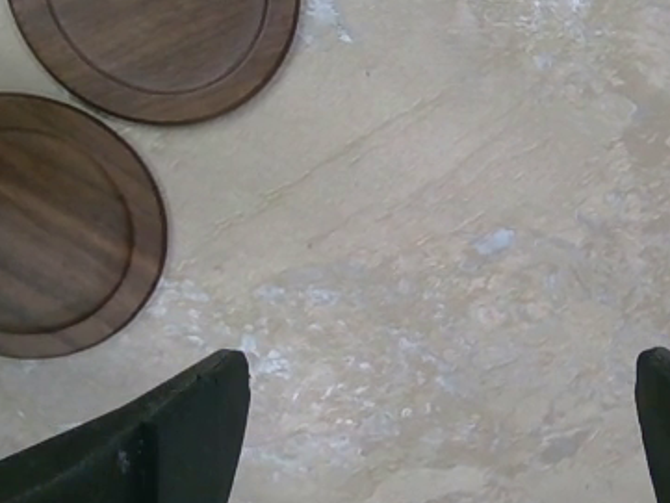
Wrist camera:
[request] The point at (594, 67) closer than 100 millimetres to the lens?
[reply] No.
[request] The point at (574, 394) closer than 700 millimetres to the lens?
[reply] Yes.
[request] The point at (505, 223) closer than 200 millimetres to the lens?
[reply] No.
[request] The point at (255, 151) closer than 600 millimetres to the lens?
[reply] Yes.
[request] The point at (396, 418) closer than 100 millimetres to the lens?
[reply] No.
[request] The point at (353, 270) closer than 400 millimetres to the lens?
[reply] Yes.
